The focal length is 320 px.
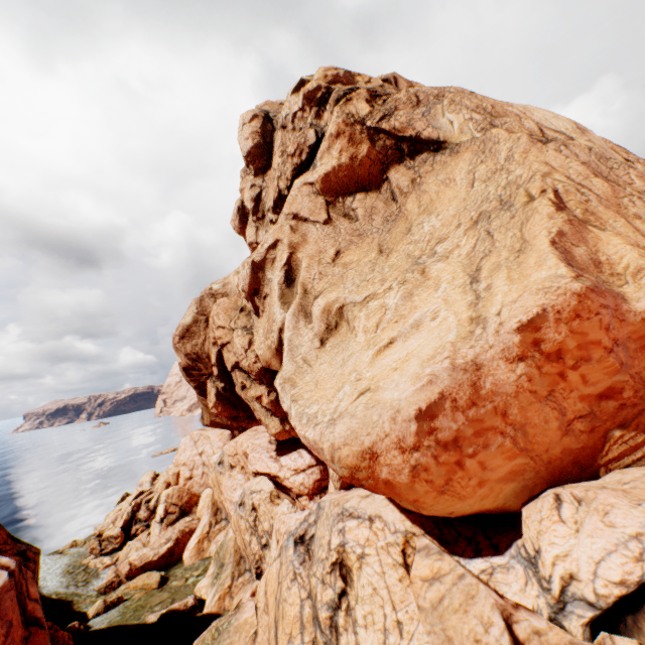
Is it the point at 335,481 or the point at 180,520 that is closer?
the point at 335,481

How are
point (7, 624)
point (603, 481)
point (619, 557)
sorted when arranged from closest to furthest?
point (619, 557) < point (603, 481) < point (7, 624)

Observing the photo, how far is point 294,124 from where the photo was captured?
1742 cm

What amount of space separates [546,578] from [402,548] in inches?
132

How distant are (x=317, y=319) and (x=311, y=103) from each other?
13.2 metres

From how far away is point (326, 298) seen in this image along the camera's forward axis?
36.8 ft

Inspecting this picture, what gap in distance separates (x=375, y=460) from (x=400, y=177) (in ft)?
42.3

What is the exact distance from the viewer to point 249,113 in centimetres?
1866

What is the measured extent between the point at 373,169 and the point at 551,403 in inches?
486

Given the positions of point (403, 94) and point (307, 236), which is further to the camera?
point (403, 94)

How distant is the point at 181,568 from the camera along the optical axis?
98.8ft

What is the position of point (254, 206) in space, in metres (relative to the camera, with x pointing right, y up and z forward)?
(-4.01, 6.87, 19.03)

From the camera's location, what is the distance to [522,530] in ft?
25.9

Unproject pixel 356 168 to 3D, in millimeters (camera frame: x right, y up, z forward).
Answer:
(1593, 7253, 15219)

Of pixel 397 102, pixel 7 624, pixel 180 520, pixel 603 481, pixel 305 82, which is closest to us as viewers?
pixel 603 481

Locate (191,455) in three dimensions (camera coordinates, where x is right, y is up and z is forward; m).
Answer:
(-16.82, -17.08, 41.56)

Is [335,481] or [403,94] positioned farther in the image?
[403,94]

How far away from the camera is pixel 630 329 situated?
788 centimetres

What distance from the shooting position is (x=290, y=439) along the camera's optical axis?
72.5 ft

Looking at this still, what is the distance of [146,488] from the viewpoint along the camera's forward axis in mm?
41562

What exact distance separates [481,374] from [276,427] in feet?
35.5

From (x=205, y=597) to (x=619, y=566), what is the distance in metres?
28.1

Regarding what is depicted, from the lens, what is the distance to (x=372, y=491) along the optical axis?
7848mm
